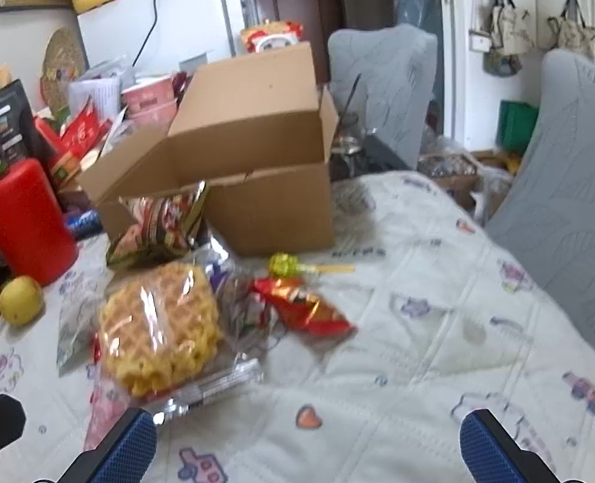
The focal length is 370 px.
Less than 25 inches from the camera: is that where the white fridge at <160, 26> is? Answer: No
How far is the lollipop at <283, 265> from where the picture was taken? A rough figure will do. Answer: 12 inches
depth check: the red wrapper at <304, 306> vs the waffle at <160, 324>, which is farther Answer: The red wrapper
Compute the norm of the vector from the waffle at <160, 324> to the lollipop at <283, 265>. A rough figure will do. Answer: 5 inches
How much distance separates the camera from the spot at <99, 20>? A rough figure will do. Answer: 35 inches
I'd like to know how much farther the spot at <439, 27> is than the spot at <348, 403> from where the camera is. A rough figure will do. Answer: 59 inches
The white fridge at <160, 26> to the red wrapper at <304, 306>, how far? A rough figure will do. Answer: 43 inches
